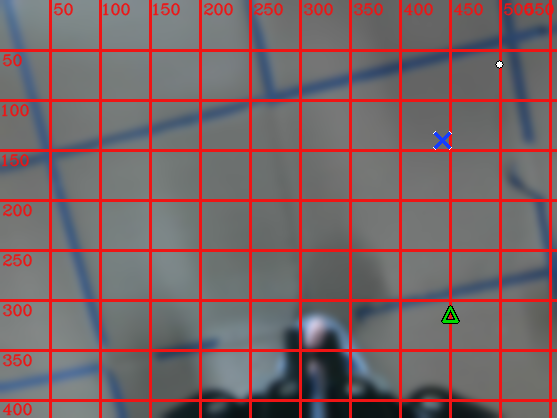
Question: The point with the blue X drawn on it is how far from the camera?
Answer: The depth of the point with the blue X drawn on it is 40.6 centimeters.

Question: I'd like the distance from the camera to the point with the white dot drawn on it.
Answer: The z-distance from the camera to the point with the white dot drawn on it is 39.6 centimeters.

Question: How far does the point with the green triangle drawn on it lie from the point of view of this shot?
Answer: From the viewpoint of this photo, the point with the green triangle drawn on it is 42.3 centimeters away.

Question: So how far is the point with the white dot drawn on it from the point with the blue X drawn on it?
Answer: The actual distance between the point with the white dot drawn on it and the point with the blue X drawn on it is close to 9.1 centimeters.

